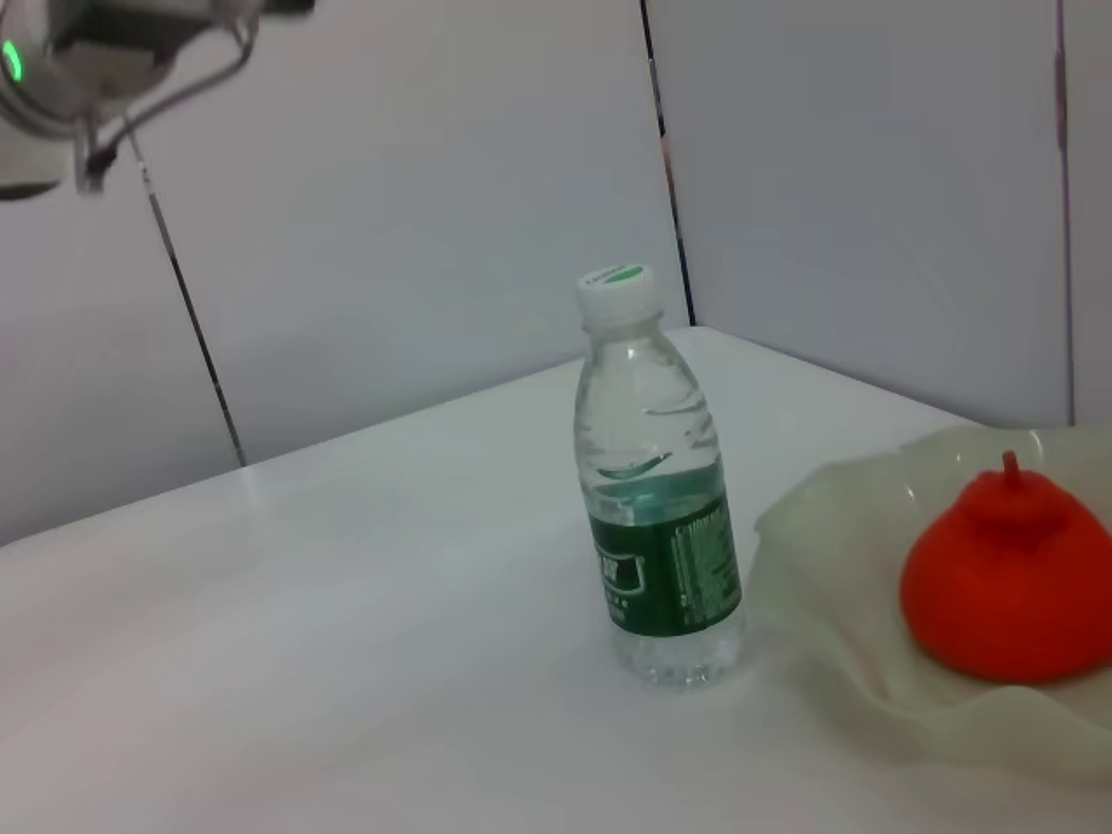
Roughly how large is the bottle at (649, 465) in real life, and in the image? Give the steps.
Actual size ~ 18.6 cm
Opposite edges: (617, 269), (687, 687)
Size in pixels = sqrt((687 - 617)**2 + (687 - 269)**2) = 424 px
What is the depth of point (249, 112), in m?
0.801
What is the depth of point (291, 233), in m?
0.841
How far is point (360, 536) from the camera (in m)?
0.680
